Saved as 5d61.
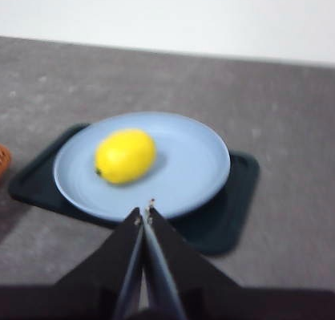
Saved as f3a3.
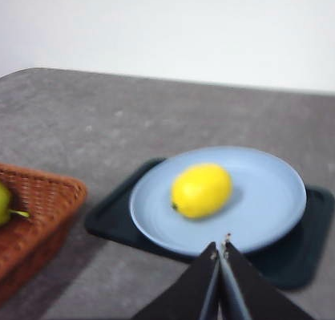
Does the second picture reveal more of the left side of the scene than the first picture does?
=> Yes.
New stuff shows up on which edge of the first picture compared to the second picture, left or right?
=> Right.
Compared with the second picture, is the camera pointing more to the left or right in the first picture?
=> Right.
